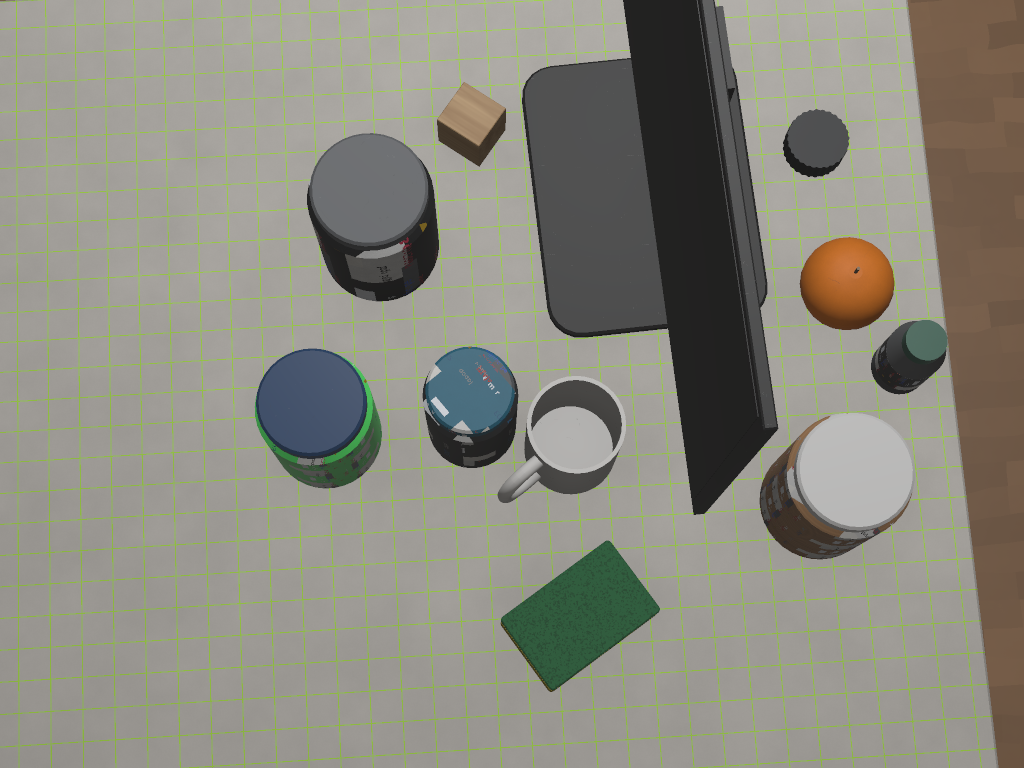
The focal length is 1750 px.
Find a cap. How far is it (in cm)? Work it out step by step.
Position in the image: (815, 143)
Edge pixels: (801, 173), (831, 113)
Span in the image = sqrt((831 - 801)^2 + (173 - 113)^2) = 67 px
Physical span: about 5.2 cm
Depth = focal length * physical span / span in the image = 1750 * 5.2 / 67 = 135.8 cm
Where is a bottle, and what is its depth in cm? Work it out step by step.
Position in the image: (909, 356)
Edge pixels: (890, 336), (930, 376)
Span in the image = sqrt((930 - 890)^2 + (376 - 336)^2) = 57 px
Physical span: about 4.1 cm
Depth = focal length * physical span / span in the image = 1750 * 4.1 / 57 = 125.9 cm
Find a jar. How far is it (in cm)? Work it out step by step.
Position in the image: (374, 216)
Edge pixels: (314, 229), (434, 205)
Span in the image = sqrt((434 - 314)^2 + (229 - 205)^2) = 122 px
Physical span: about 8.6 cm
Depth = focal length * physical span / span in the image = 1750 * 8.6 / 122 = 123.4 cm
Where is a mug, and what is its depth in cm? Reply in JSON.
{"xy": [569, 438], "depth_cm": 131.7}
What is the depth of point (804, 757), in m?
1.274
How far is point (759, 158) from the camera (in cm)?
137.0
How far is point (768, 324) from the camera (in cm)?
134.2
